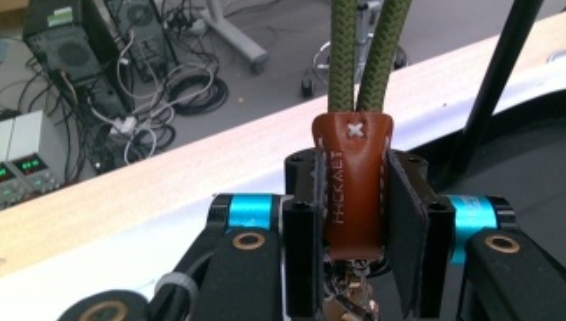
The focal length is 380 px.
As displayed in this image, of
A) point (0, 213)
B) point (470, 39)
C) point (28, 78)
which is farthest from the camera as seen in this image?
point (28, 78)

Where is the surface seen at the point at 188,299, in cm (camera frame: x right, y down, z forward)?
(-1.6, 2.4, 6.7)

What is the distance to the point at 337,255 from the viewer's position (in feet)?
0.299

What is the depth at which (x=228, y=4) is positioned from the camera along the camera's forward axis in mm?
2012

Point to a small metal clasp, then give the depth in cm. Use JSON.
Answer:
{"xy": [351, 311], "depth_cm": 9.4}

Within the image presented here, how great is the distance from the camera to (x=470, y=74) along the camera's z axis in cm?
36.2

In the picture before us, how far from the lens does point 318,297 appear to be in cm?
7.9

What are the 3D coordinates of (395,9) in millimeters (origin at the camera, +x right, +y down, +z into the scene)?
(27, -36, 90)

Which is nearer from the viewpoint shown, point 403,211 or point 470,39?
point 403,211

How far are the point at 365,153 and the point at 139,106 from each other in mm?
1515

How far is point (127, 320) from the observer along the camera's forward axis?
2.26 inches

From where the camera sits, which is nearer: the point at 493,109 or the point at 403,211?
the point at 403,211

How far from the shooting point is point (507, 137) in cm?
27.2

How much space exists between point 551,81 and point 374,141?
321 millimetres

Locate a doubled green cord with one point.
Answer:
(382, 41)

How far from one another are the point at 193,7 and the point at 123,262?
1.878 m

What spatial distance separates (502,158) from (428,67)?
0.498 ft

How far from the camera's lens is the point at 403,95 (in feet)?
1.162

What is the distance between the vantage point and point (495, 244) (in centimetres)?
6.7
